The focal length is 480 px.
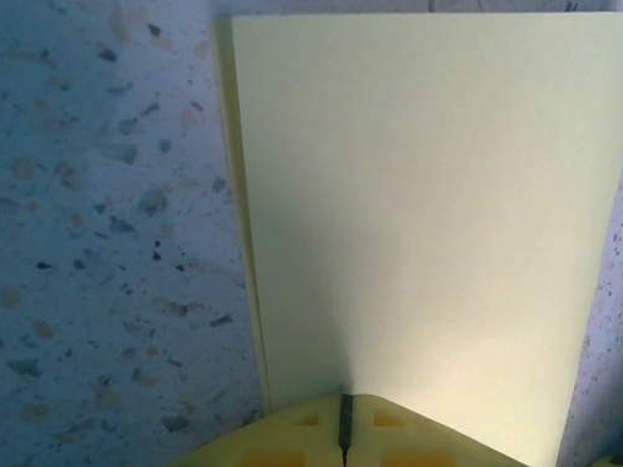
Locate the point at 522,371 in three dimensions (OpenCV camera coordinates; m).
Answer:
(0.057, 0.037, 0.125)

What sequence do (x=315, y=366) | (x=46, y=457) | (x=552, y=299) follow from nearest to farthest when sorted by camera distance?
(x=46, y=457) → (x=315, y=366) → (x=552, y=299)

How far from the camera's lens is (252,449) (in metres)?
0.070

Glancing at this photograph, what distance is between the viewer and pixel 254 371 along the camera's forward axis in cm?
7.9

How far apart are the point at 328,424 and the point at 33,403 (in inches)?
1.64

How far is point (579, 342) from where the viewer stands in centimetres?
13.8

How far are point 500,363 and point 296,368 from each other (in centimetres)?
6.2

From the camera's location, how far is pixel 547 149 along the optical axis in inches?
4.09

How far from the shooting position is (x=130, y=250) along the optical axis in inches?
2.52

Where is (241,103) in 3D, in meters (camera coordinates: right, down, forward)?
(-0.010, -0.018, 0.067)

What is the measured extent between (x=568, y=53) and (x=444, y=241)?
4.9cm

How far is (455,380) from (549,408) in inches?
2.07

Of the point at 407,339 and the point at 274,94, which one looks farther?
the point at 407,339

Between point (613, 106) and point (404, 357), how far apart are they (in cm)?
8.1

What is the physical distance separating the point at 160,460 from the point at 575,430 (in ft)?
0.467

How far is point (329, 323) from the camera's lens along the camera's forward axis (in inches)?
3.34

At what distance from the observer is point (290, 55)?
68 mm

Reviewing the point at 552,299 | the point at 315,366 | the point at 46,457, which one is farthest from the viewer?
the point at 552,299

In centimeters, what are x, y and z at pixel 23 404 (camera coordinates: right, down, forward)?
(-3.7, 2.2, 6.2)

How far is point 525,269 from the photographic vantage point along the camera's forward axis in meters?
0.112

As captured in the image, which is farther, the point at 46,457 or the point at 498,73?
the point at 498,73

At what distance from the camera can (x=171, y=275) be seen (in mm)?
68
